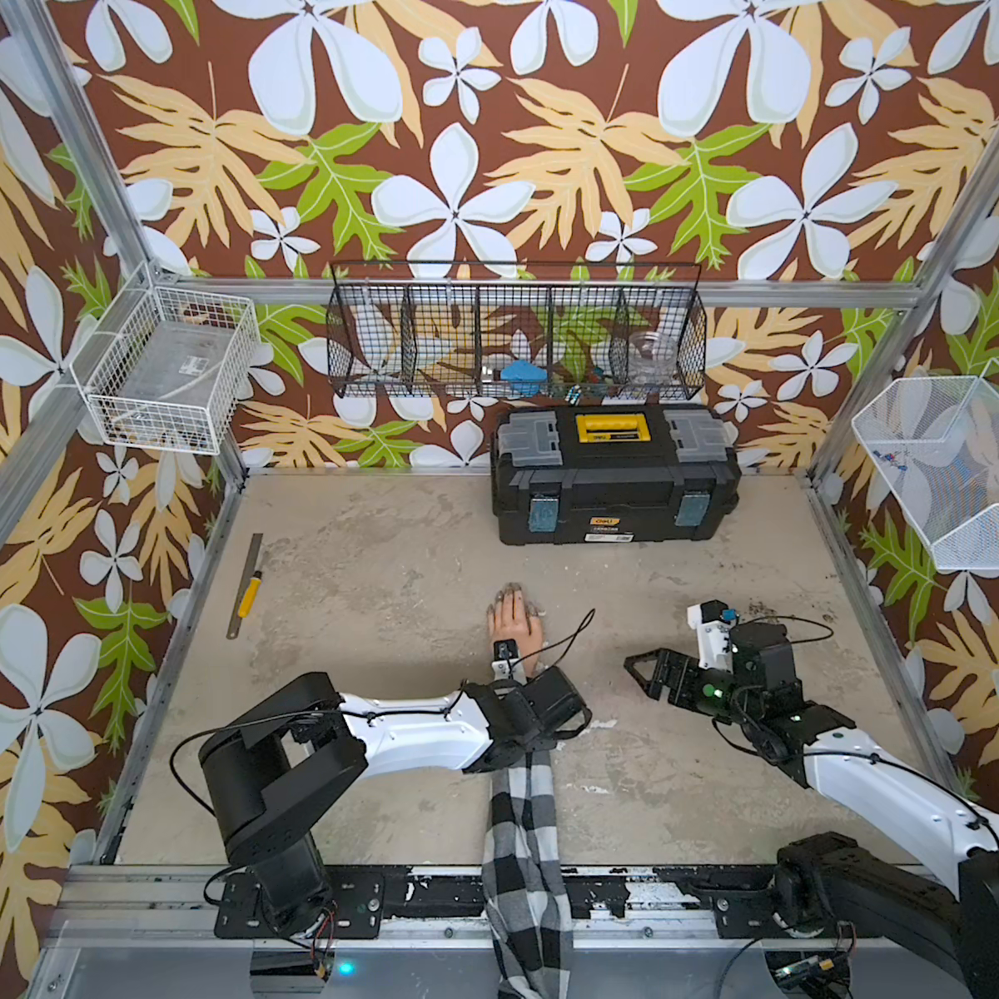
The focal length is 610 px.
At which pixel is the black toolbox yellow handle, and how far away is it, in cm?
(623, 472), 99.0 cm
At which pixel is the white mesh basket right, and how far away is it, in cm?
(989, 477), 83.1 cm
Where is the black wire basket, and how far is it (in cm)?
(572, 330), 99.5 cm
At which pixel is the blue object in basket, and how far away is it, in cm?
(520, 374), 96.2 cm
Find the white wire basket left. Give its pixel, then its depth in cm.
(165, 369), 86.8 cm
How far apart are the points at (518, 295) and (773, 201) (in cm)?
38.1
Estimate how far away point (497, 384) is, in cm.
94.8
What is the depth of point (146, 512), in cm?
96.6
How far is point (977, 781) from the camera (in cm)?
87.1
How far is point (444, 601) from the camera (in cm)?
104.4
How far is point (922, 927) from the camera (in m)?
0.511
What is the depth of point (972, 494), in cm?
82.1
